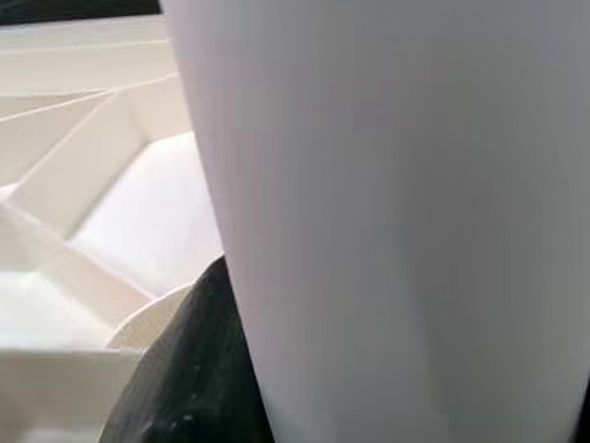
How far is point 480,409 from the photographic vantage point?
2.13 inches

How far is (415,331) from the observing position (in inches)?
2.04

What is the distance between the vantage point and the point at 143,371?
6.6 cm

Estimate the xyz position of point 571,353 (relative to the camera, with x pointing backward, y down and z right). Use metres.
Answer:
(-0.055, 0.013, 0.026)

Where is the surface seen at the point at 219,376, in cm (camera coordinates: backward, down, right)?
(-5.9, 1.5, -0.7)

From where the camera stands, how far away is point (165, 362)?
0.207ft

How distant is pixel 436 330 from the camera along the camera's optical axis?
52 millimetres

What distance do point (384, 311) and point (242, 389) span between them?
18mm

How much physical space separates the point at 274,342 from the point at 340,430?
0.011m

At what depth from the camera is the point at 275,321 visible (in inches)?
2.23

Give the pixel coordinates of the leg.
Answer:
(414,174)

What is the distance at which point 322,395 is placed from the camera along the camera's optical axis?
57mm

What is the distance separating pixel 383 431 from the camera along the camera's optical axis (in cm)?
5.7

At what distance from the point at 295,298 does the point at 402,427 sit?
16 mm
